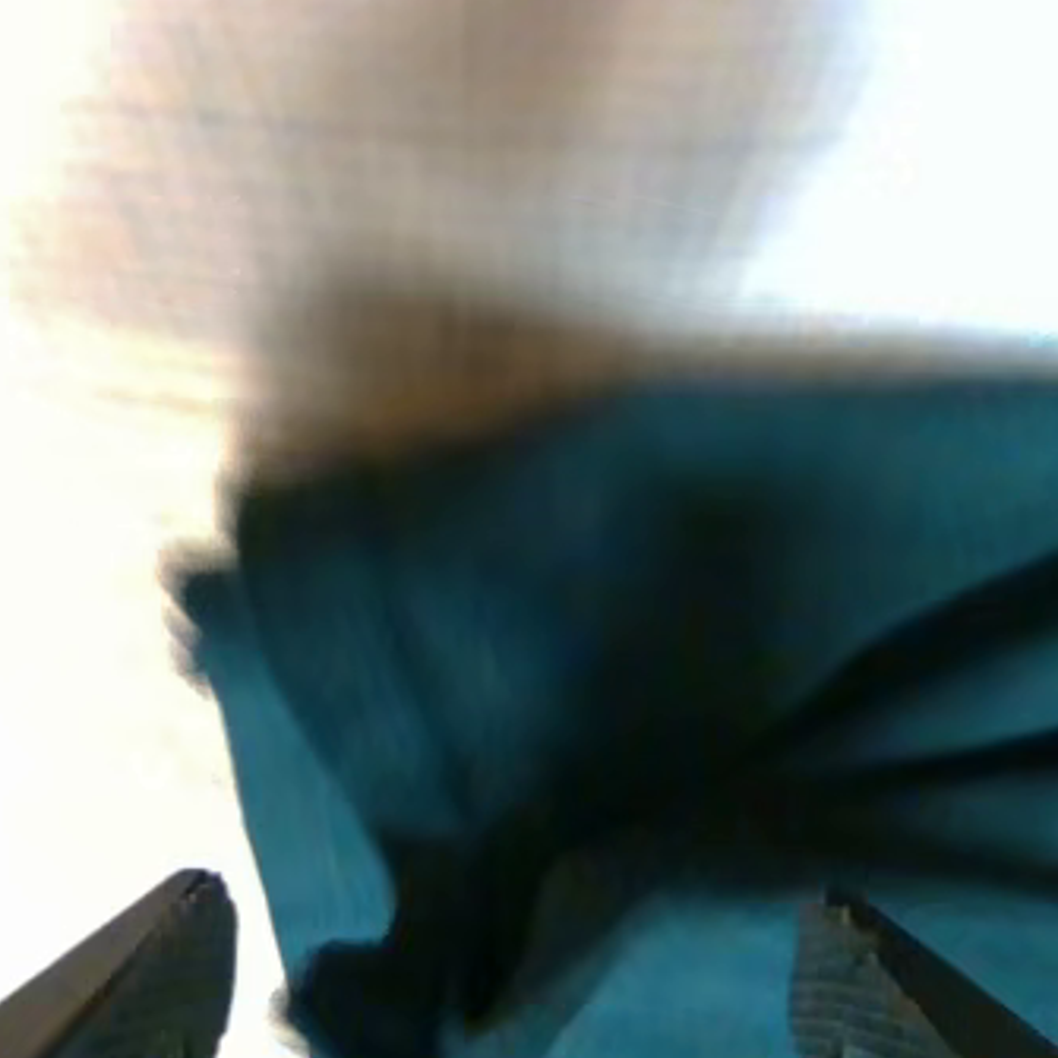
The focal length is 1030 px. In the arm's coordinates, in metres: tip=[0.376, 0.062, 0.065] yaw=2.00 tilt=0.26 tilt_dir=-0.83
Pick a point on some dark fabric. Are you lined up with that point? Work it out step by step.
Dark fabric: at (1037, 658)
Spot straight below the gripper: (635, 545)
Offset right in the picture: about 0.061 m
Offset up in the picture: about -0.011 m
Picture right, in the arm's axes = (cos(yaw), sin(yaw)) = (cos(2.00), sin(2.00)) = (-0.416, 0.909)
Picture up, in the arm's axes = (-sin(yaw), cos(yaw)) = (-0.909, -0.416)
Move = offset right * picture right + offset up * picture up = 0.061 * (-0.416, 0.909) + (-0.011) * (-0.909, -0.416) = (-0.015, 0.060) m
New position = tip + move = (0.376, 0.062) + (-0.015, 0.060) = (0.361, 0.122) m
Length of the move = sqrt((-0.015)^2 + 0.060^2) = 0.062 m
Lined up (within 0.02 m)? 0.062 >= 0.02, so no
